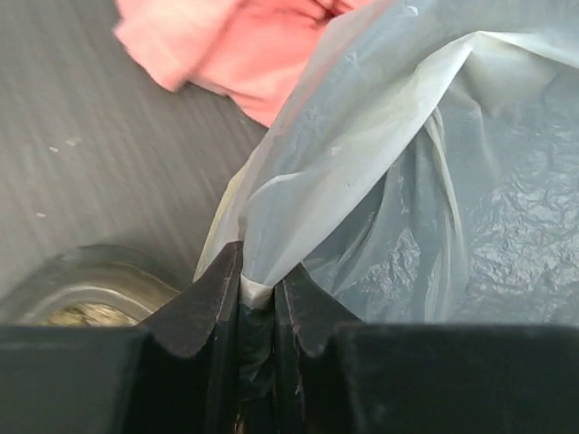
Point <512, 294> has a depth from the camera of 22 cm.
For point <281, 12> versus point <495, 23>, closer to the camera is point <495, 23>.
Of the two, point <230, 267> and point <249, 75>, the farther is point <249, 75>.
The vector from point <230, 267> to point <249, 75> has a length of 30 cm.
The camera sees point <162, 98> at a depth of 39 cm.
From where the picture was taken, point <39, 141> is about 36 cm away.
